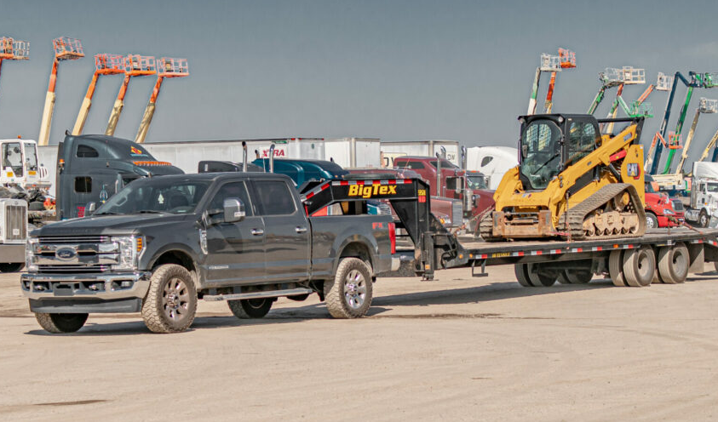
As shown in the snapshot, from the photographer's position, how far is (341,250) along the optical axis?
15555mm

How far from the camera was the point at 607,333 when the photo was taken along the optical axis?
1328 centimetres

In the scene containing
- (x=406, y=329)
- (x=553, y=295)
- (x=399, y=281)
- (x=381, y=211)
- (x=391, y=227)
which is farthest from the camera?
(x=381, y=211)

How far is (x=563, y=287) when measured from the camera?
21491 mm

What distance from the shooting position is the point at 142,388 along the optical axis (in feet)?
30.8

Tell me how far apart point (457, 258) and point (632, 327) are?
373cm

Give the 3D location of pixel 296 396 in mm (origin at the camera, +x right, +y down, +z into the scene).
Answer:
(-511, 1529, 8909)

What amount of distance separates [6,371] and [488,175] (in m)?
38.5

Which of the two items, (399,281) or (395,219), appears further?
(399,281)

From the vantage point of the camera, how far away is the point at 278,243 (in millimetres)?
14643

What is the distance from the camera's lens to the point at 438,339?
41.8ft

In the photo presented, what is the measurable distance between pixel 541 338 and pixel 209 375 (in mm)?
4486

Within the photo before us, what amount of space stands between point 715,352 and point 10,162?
3255 centimetres

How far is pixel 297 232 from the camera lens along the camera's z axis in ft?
49.0

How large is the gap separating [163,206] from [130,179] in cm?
1420

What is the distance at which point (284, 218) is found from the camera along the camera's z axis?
1486 cm

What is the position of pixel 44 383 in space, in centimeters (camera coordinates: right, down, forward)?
(-281, 154, 972)

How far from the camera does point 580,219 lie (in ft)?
65.3

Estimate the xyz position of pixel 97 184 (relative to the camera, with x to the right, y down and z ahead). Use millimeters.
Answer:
(-6732, -690, 28022)

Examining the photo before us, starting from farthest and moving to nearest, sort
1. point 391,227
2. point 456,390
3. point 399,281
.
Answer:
1. point 399,281
2. point 391,227
3. point 456,390

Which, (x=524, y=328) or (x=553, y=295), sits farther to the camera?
(x=553, y=295)

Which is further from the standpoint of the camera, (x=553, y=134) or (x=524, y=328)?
(x=553, y=134)

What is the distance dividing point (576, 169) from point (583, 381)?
11.4 metres
